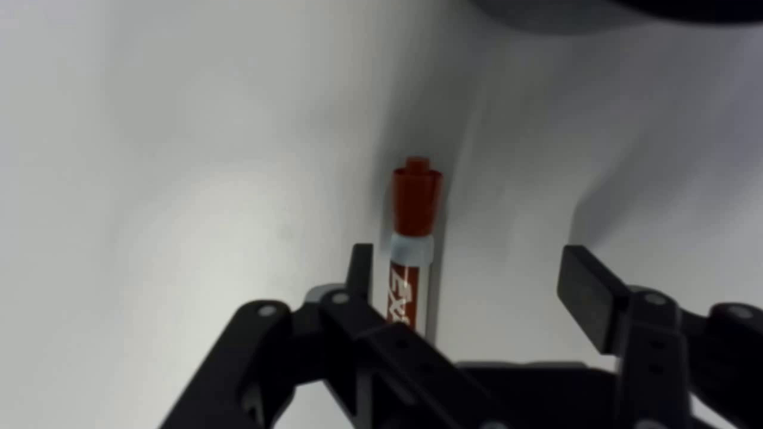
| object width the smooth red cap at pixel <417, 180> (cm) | 2 |
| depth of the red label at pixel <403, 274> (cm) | 17 |
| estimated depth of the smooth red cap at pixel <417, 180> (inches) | 6 |
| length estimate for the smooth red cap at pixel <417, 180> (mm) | 30 |
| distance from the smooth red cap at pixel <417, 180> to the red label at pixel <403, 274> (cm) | 4 |
